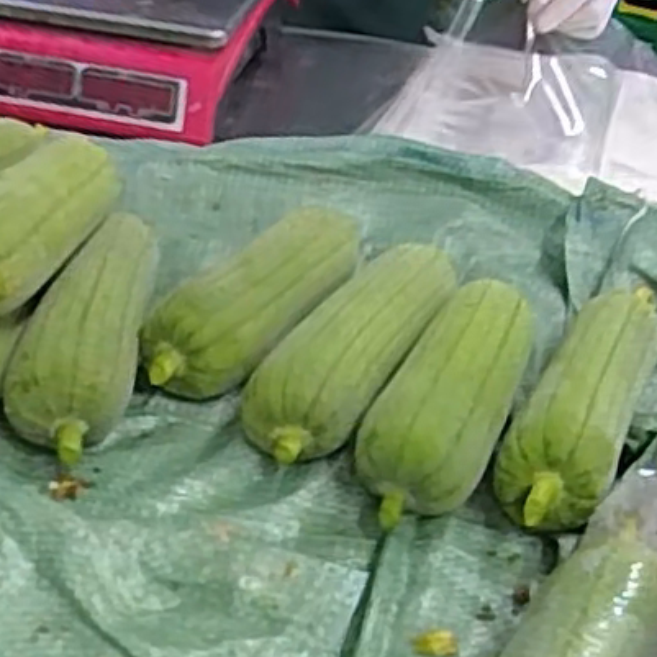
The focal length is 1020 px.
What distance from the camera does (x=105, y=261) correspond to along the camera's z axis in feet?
2.07

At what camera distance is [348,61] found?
1.09m

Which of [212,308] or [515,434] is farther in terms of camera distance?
[212,308]

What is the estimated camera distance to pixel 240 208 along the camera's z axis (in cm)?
78.1

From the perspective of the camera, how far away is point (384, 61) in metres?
1.10

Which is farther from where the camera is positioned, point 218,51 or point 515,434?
point 218,51

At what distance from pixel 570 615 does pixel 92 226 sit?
0.36 m

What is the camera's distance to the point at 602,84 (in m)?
1.00

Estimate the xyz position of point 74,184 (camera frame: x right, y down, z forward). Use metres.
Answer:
(-0.149, -0.085, 0.601)

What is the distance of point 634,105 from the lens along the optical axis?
1.00 metres

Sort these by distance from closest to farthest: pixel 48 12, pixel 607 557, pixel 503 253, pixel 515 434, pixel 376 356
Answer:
pixel 607 557 → pixel 515 434 → pixel 376 356 → pixel 503 253 → pixel 48 12

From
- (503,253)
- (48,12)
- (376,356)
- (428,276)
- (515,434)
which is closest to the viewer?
(515,434)

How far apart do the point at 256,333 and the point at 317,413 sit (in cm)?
7.8

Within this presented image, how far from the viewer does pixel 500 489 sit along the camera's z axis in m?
0.53

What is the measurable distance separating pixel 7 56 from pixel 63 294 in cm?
35.6

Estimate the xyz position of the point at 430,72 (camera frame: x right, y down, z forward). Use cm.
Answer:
(10.3, -25.9, 103.4)

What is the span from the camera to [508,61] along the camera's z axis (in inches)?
41.56

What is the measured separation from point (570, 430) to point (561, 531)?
55 millimetres

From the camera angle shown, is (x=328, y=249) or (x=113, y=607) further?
(x=328, y=249)

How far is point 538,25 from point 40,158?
52.1 centimetres

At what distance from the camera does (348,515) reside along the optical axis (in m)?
0.55

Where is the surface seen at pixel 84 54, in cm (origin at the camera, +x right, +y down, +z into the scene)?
(-20.2, -22.7, 84.9)

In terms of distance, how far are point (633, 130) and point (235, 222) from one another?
435mm
